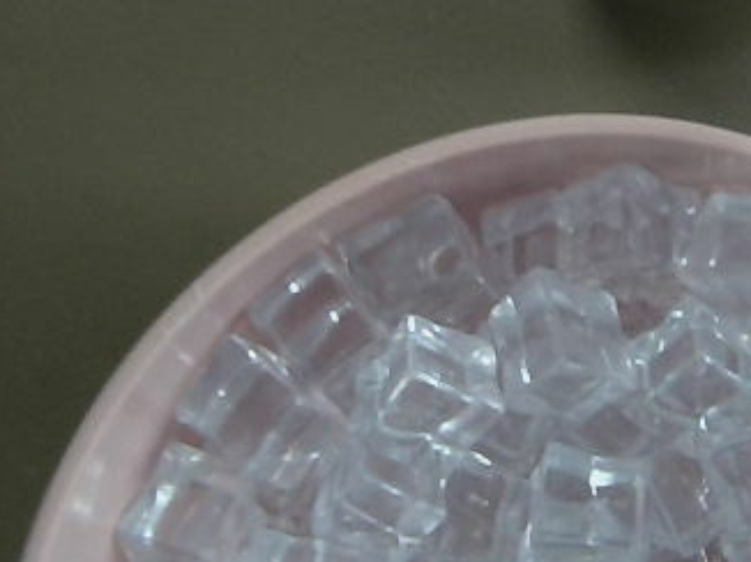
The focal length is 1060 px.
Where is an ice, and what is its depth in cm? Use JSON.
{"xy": [554, 330], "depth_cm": 22.1}
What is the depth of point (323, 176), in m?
0.274
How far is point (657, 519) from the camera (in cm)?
22.5
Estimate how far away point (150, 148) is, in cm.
26.7
